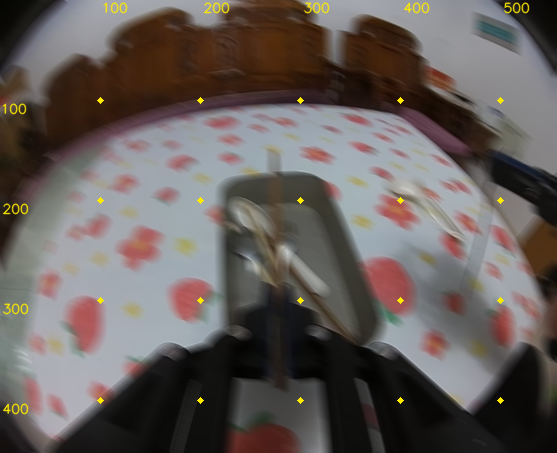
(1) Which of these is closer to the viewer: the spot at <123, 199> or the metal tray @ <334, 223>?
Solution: the metal tray @ <334, 223>
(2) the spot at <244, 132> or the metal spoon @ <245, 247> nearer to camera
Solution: the metal spoon @ <245, 247>
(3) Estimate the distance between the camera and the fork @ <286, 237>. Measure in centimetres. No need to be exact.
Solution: 24 cm
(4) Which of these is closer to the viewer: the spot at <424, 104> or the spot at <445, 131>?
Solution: the spot at <445, 131>
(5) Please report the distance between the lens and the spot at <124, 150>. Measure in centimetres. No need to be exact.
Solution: 43 cm
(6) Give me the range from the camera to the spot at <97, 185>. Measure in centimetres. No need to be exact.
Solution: 34 cm
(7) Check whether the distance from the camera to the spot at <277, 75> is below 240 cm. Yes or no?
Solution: yes
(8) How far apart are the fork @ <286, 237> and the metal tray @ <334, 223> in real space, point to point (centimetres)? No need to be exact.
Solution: 6 cm
